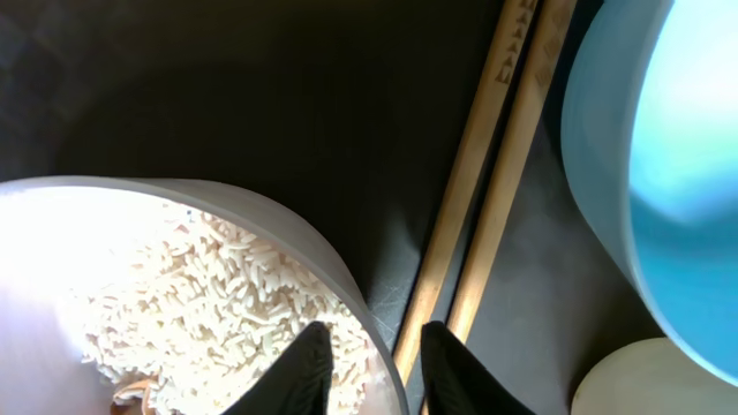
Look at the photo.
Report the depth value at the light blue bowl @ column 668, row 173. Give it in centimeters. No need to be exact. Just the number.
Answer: 11
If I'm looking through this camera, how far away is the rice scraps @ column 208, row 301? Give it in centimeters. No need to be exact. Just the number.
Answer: 11
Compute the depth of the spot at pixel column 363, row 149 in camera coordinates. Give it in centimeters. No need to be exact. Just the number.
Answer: 11
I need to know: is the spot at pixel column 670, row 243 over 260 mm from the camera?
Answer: No
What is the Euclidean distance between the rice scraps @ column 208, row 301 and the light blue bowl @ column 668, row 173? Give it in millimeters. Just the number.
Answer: 142
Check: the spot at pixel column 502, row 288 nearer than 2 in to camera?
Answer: No
